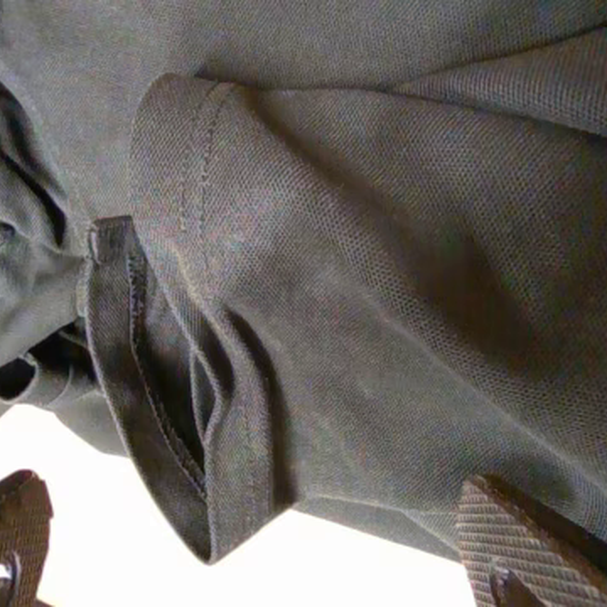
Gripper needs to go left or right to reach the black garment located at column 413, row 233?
Right
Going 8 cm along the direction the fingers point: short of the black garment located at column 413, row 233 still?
Nope
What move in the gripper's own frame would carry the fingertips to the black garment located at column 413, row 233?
3.2 cm right; 3.8 cm up; 3.2 cm forward
